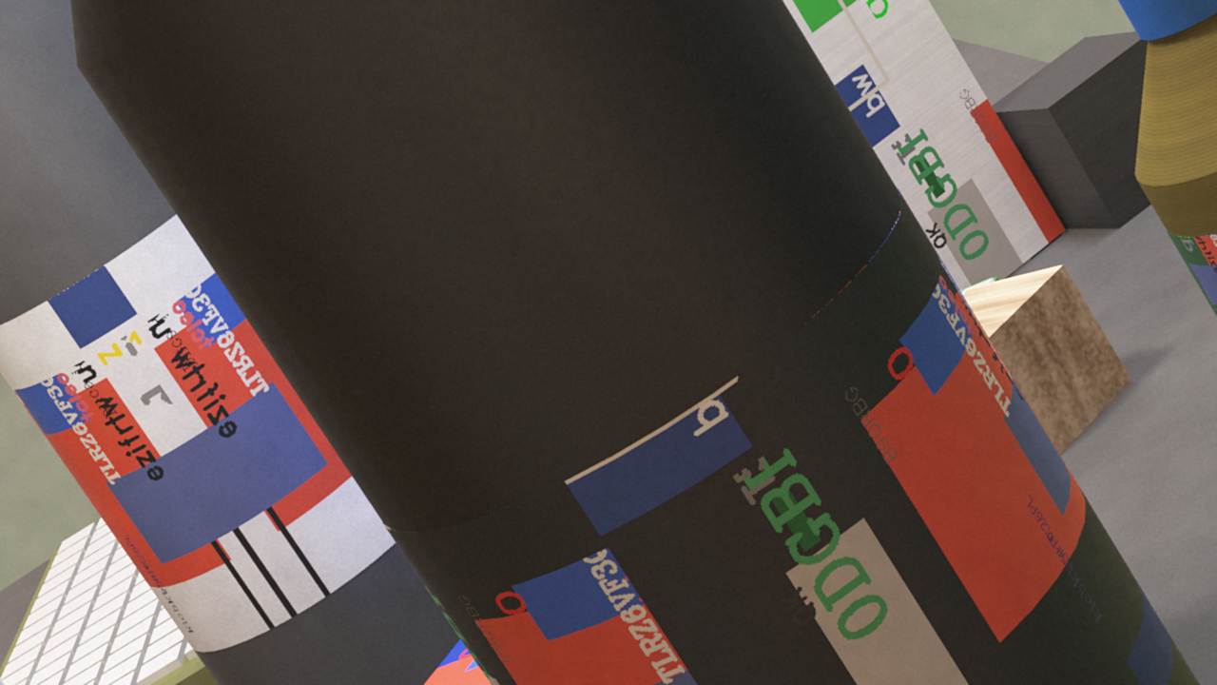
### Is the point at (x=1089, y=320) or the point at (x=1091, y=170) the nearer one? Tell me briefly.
That would be the point at (x=1089, y=320).

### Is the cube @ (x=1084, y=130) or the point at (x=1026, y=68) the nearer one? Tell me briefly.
That would be the cube @ (x=1084, y=130).

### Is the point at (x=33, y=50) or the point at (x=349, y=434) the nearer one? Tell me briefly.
That would be the point at (x=349, y=434).

